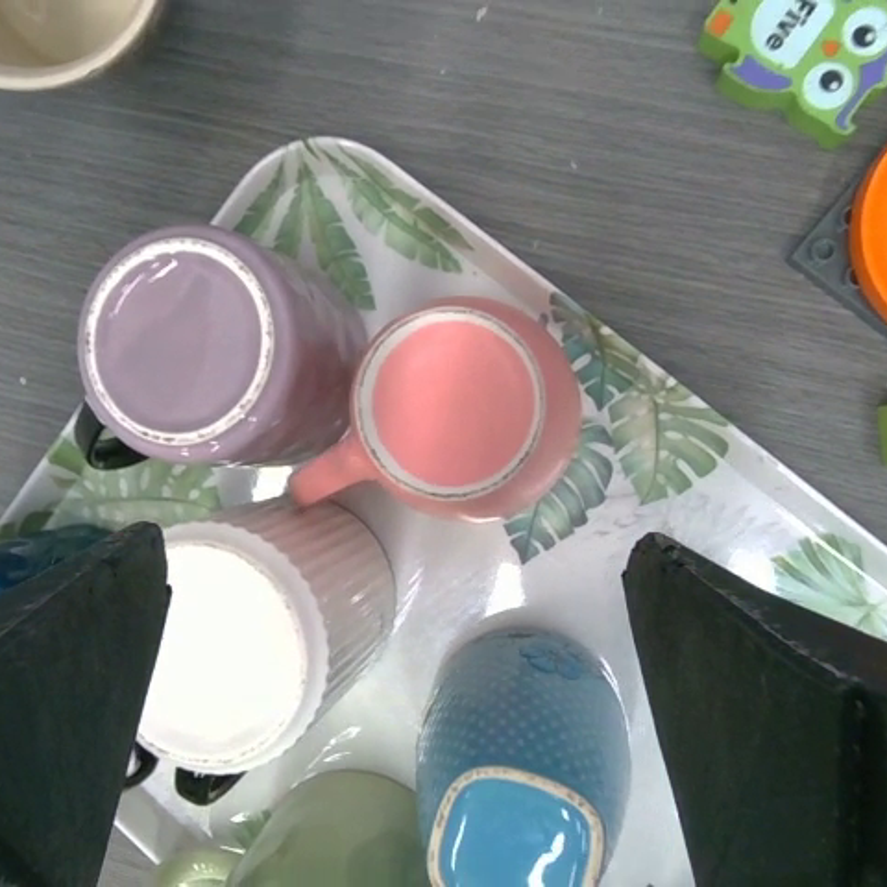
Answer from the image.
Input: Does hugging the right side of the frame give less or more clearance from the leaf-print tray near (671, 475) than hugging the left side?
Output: less
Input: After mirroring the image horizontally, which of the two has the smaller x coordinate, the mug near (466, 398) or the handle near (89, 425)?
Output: the mug
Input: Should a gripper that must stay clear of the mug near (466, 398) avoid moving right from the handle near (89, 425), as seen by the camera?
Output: yes
